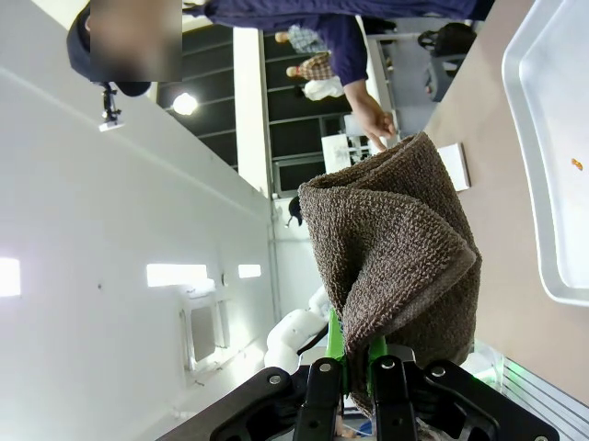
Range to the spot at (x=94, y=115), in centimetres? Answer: 198.2 centimetres
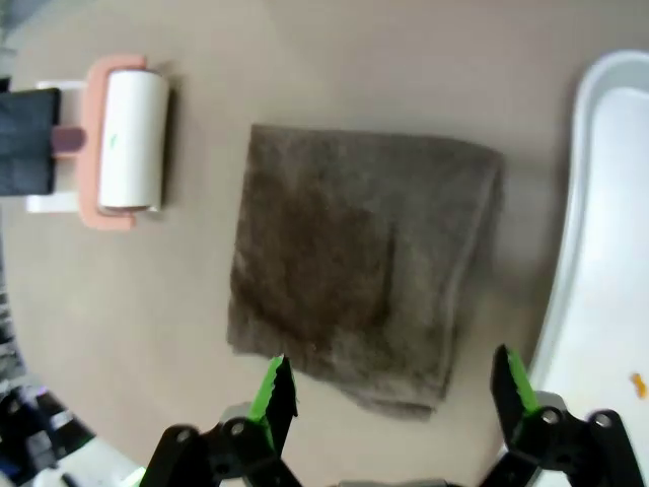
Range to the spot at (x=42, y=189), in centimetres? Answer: 21.3 centimetres
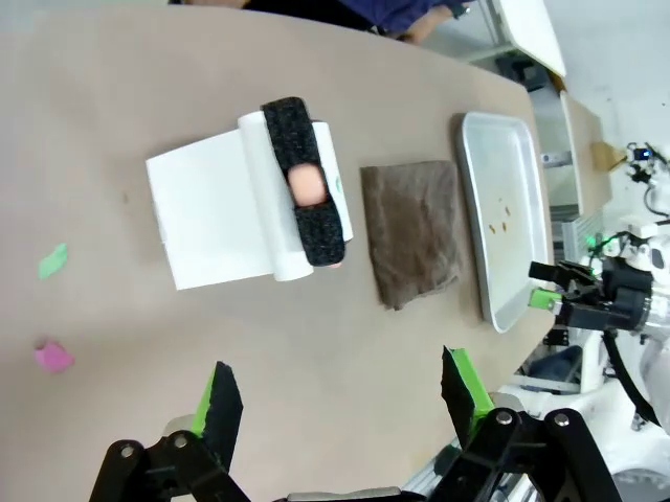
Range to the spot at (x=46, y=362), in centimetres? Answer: 20.3 centimetres
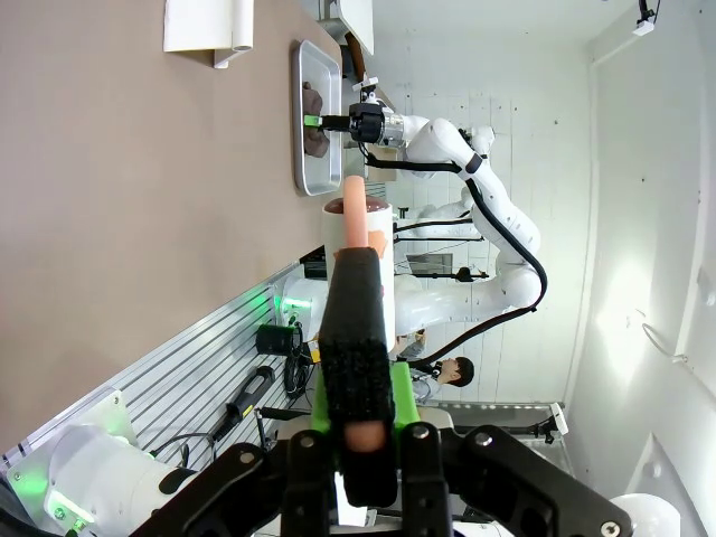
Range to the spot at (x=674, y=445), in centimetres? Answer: 184.7 centimetres
